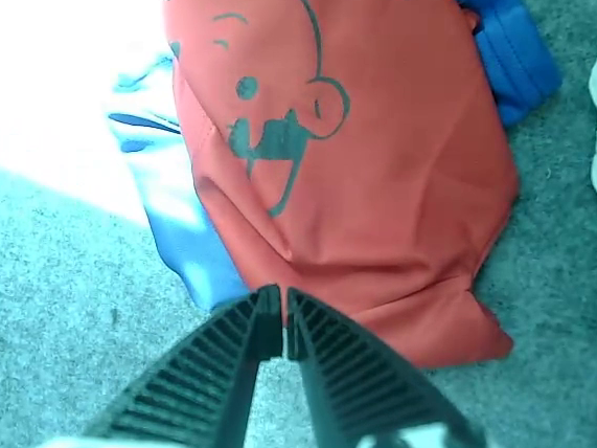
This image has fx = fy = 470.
* **nearest pick (the spot at (414, 299), the spot at (21, 86)):** The spot at (414, 299).
* **nearest pick (the spot at (438, 223), the spot at (88, 159)):** The spot at (438, 223).
* **nearest pick (the spot at (190, 60), the spot at (151, 329)):** The spot at (190, 60).
* **the spot at (487, 246) distance from viewpoint:** 215 mm.
* **range the spot at (190, 60) to the spot at (151, 329):** 147 mm.
* **the spot at (487, 246) ↔ the spot at (88, 159) distance:** 224 mm.
